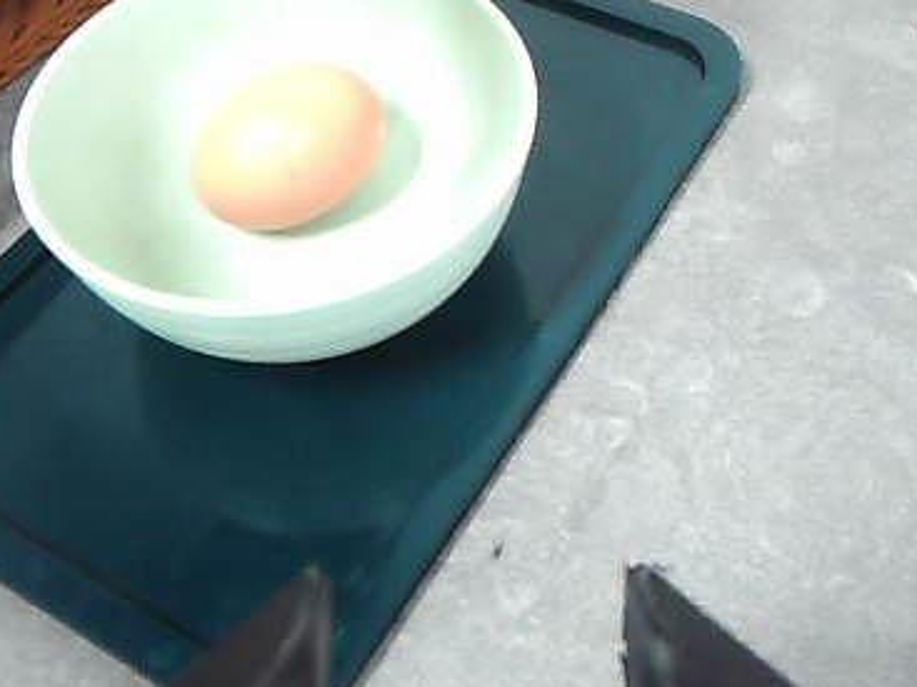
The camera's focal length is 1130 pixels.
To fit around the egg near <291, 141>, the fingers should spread 5.4 centimetres.
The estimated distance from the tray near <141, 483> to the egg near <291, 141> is 10.3 centimetres.
